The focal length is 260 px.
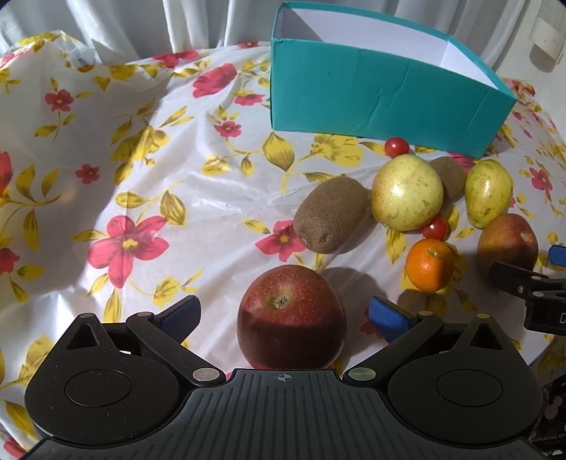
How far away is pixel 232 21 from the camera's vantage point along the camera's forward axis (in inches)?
13.18

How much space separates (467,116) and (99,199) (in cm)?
41.0

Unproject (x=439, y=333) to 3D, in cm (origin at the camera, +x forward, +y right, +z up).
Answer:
(7.9, 5.7, -3.6)

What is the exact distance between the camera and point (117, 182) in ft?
0.786

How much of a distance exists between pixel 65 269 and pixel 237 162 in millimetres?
203

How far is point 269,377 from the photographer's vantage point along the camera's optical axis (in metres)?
0.061

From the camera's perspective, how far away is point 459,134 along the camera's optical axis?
0.810 feet

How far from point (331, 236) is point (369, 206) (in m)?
0.066

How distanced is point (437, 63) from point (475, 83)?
0.219 meters

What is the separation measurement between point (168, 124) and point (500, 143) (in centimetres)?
49.2

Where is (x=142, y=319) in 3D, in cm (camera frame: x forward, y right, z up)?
(8.8, -5.5, -3.3)

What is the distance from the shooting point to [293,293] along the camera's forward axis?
0.132m

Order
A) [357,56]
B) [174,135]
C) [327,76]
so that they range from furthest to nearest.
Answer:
[174,135] > [327,76] > [357,56]

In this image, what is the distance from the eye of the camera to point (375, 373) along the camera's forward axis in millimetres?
62

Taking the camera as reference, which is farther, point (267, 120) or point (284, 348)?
point (267, 120)

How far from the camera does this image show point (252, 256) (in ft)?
0.664

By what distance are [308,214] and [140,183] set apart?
0.171 metres

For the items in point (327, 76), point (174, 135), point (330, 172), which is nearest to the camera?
point (327, 76)

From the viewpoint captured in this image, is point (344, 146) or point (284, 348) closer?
point (284, 348)

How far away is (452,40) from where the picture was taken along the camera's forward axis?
277 mm

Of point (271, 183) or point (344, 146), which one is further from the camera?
point (344, 146)

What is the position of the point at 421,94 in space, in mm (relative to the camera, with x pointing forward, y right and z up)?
(211, 137, 139)

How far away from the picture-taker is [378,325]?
0.122m
